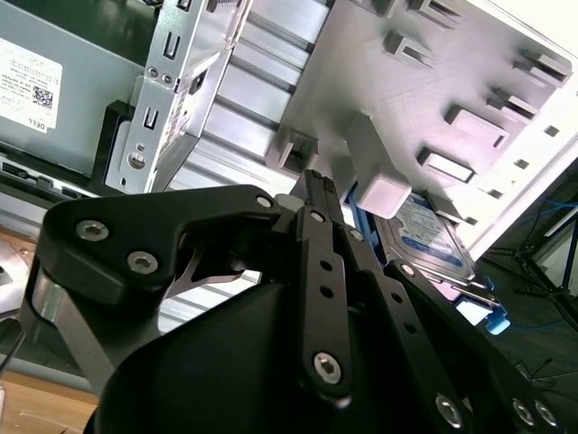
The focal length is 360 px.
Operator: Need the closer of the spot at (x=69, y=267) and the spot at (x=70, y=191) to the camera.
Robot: The spot at (x=69, y=267).
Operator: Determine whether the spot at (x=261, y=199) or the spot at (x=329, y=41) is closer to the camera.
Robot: The spot at (x=261, y=199).
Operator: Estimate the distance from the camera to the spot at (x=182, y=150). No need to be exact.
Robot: 323 mm.
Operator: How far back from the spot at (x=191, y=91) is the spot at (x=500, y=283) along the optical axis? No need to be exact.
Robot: 1177 mm.
